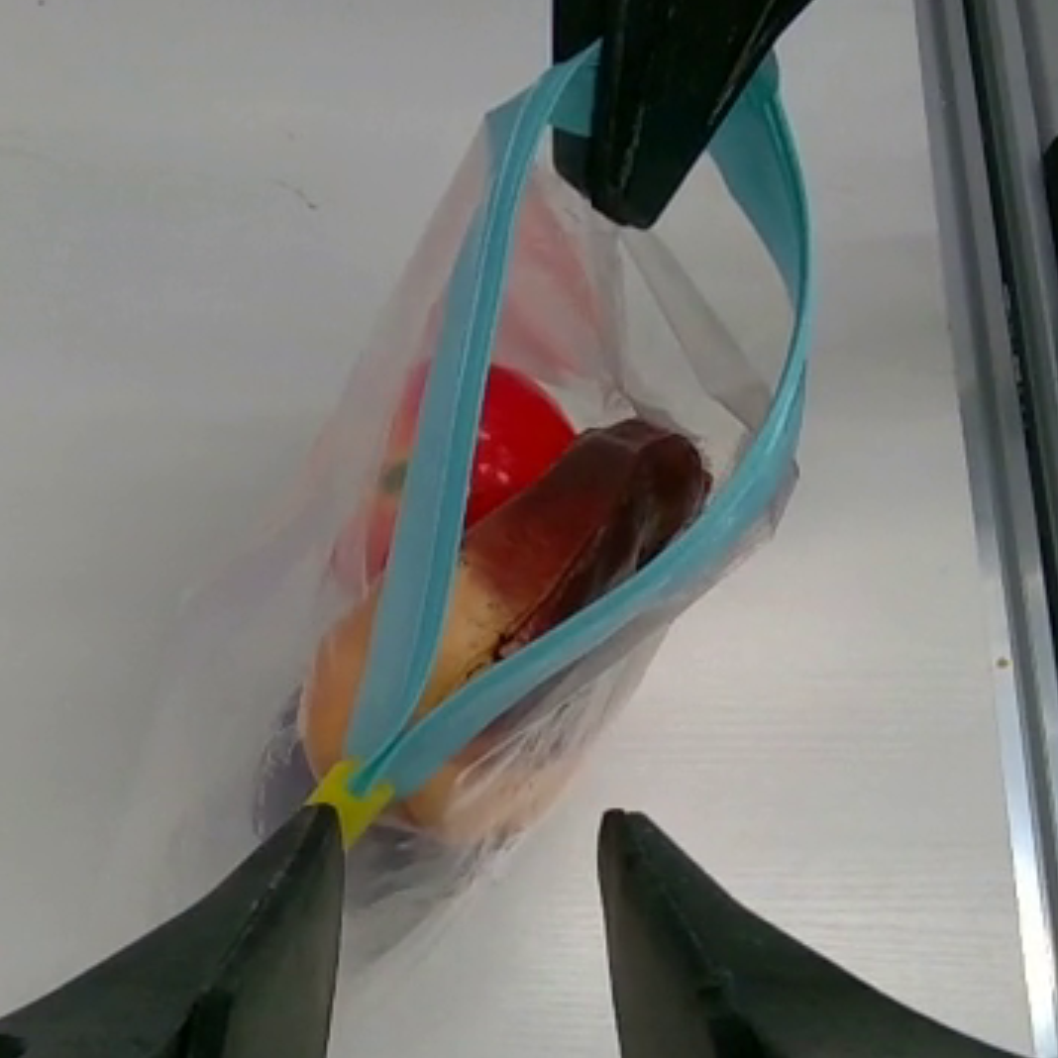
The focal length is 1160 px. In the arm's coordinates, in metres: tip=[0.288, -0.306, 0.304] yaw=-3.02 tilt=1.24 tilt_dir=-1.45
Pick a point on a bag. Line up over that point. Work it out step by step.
Bag: pixel (387, 667)
Going straight down, the gripper lands at: (487, 1041)
Offset right in the picture ≈ -0.013 m
Offset up in the picture ≈ 0.024 m
Picture right, in the arm's axes = (cos(yaw), sin(yaw)) = (cos(-3.02), sin(-3.02)) = (-0.993, -0.121)
Picture up, in the arm's axes = (-sin(yaw), cos(yaw)) = (0.121, -0.993)
Move = offset right × picture right + offset up × picture up = -0.013 × (-0.993, -0.121) + 0.024 × (0.121, -0.993) = (0.016, -0.022) m
Target = tip + move = (0.288, -0.306) + (0.016, -0.022) = (0.304, -0.328) m
Length of the move = √(0.016² + (-0.022)²) = 0.027 m
Already lined up (within 0.02 m)? 0.027 ≥ 0.02, so no
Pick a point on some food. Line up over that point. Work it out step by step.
Food: pixel (592, 521)
Going straight down, the gripper lands at: (487, 1041)
Offset right in the picture ≈ 0.016 m
Offset up in the picture ≈ 0.050 m
Picture right, in the arm's axes = (cos(yaw), sin(yaw)) = (cos(-3.02), sin(-3.02)) = (-0.993, -0.121)
Picture up, in the arm's axes = (-sin(yaw), cos(yaw)) = (0.121, -0.993)
Move = offset right × picture right + offset up × picture up = 0.016 × (-0.993, -0.121) + 0.050 × (0.121, -0.993) = (-0.010, -0.052) m
Target = tip + move = (0.288, -0.306) + (-0.010, -0.052) = (0.278, -0.358) m
Length of the move = √((-0.010)² + (-0.052)²) = 0.053 m
Already lined up (within 0.02 m)? 0.053 ≥ 0.02, so no
